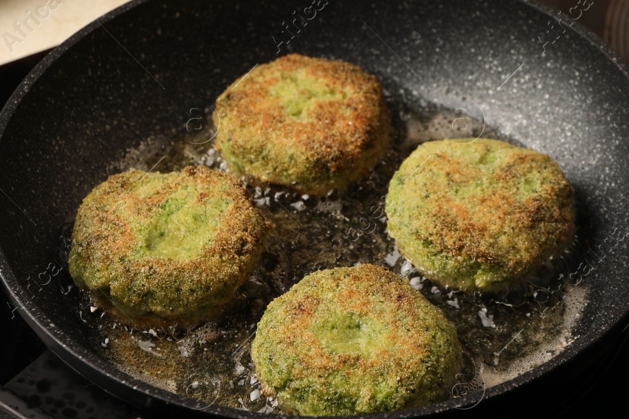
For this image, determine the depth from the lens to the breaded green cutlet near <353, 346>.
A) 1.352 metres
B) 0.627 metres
B)
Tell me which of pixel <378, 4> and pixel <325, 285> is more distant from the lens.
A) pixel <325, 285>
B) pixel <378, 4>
B)
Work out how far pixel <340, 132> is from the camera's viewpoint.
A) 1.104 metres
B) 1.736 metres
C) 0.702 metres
C)
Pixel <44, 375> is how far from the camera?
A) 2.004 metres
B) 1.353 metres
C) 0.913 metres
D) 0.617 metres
D)
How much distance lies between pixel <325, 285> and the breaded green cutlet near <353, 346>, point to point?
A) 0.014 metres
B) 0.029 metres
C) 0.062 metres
B)
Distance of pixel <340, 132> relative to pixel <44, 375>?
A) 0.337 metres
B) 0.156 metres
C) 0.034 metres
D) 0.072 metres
B)
